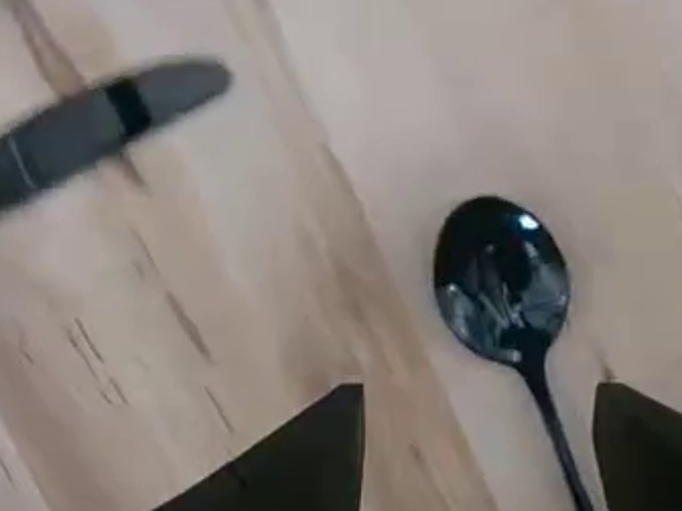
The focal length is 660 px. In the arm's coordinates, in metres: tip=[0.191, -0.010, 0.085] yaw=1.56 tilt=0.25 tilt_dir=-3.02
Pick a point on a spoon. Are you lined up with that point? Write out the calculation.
Spoon: pixel (518, 331)
Where the gripper would land: (461, 325)
Offset right in the image ≈ 0.017 m
Offset up in the image ≈ -0.002 m
Image right, in the arm's axes = (cos(yaw), sin(yaw)) = (cos(1.56), sin(1.56)) = (0.011, 1.000)
Image up, in the arm's axes = (-sin(yaw), cos(yaw)) = (-1.000, 0.011)
Move = offset right × image right + offset up × image up = 0.017 × (0.011, 1.000) + (-0.002) × (-1.000, 0.011) = (0.002, 0.017) m
Goal = tip + move = (0.191, -0.010) + (0.002, 0.017) = (0.193, 0.007) m
Length of the move = √(0.002² + 0.017²) = 0.017 m
Lined up (within 0.02 m)? 0.017 < 0.02, so yes
